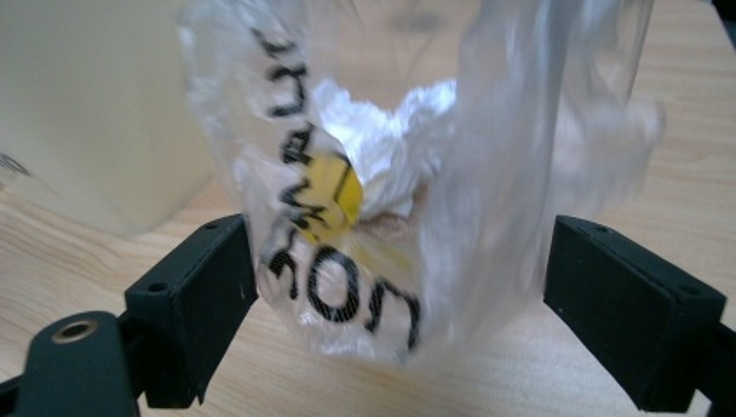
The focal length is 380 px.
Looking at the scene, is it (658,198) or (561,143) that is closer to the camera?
(658,198)

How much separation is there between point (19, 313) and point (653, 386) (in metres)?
0.263

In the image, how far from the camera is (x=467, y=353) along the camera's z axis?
157mm

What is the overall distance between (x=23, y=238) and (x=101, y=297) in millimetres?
84

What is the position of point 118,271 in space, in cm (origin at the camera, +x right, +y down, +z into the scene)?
(-13.6, 3.5, 20.4)

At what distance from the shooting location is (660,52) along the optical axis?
0.952 feet

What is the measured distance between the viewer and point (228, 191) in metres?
0.225

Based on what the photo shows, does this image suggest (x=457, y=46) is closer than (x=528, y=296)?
No

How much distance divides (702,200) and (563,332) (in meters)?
0.113

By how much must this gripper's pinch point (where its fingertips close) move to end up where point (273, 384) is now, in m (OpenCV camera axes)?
(-0.048, 0.067, 0.044)

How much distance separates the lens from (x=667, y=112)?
0.244 meters

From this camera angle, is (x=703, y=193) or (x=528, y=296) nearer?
(x=528, y=296)

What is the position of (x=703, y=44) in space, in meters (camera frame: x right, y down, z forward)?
(0.261, -0.127, 0.292)

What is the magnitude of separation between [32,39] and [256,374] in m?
0.158

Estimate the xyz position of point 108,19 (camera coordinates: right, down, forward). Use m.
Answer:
(-0.113, -0.082, 0.163)

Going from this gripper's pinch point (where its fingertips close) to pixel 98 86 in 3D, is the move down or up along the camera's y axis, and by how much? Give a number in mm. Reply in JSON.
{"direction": "up", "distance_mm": 61}

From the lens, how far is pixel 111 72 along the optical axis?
0.560 feet

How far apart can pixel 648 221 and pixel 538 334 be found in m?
0.089

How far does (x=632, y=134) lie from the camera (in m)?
0.231

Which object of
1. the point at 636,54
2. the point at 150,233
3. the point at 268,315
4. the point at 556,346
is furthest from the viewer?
the point at 636,54

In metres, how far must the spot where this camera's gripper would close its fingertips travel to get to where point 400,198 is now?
0.090

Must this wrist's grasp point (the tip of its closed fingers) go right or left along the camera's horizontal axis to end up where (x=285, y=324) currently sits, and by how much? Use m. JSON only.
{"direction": "left", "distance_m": 0.046}

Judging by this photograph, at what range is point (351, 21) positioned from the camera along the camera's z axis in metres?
0.379

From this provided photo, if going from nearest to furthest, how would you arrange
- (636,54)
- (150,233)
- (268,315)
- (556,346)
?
(556,346) < (268,315) < (150,233) < (636,54)

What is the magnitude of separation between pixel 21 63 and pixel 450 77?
0.253 m

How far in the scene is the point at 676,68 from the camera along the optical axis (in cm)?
27.5

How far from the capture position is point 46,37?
0.146 meters
